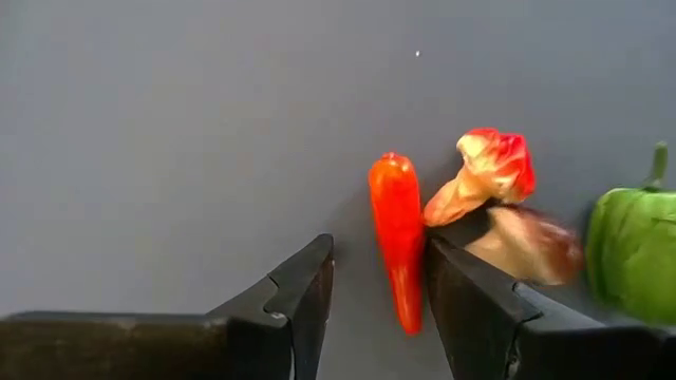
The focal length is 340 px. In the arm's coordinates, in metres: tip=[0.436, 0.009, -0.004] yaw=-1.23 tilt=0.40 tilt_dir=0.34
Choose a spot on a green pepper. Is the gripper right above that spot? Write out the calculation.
Green pepper: pixel (634, 248)
Going straight down, the gripper lands at: (372, 252)
Offset right in the picture ≈ 0.070 m
Offset up in the picture ≈ 0.003 m
Picture right, in the arm's axes = (cos(yaw), sin(yaw)) = (cos(-1.23), sin(-1.23)) = (0.334, -0.942)
Picture up, in the arm's axes = (-sin(yaw), cos(yaw)) = (0.942, 0.334)
Move = offset right × picture right + offset up × picture up = 0.070 × (0.334, -0.942) + 0.003 × (0.942, 0.334) = (0.026, -0.065) m
Target = tip + move = (0.436, 0.009) + (0.026, -0.065) = (0.462, -0.056) m
Length of the move = √(0.026² + (-0.065)²) = 0.070 m
Lined up (within 0.02 m)? 0.070 ≥ 0.02, so no
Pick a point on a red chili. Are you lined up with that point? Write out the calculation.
Red chili: pixel (397, 253)
Going straight down, the gripper lands at: (372, 252)
Offset right in the picture ≈ 0.007 m
Offset up in the picture ≈ 0.001 m
Picture right, in the arm's axes = (cos(yaw), sin(yaw)) = (cos(-1.23), sin(-1.23)) = (0.334, -0.942)
Picture up, in the arm's axes = (-sin(yaw), cos(yaw)) = (0.942, 0.334)
Move = offset right × picture right + offset up × picture up = 0.007 × (0.334, -0.942) + 0.001 × (0.942, 0.334) = (0.003, -0.006) m
Target = tip + move = (0.436, 0.009) + (0.003, -0.006) = (0.439, 0.003) m
Length of the move = √(0.003² + (-0.006)²) = 0.007 m
Lined up (within 0.02 m)? 0.007 < 0.02, so yes
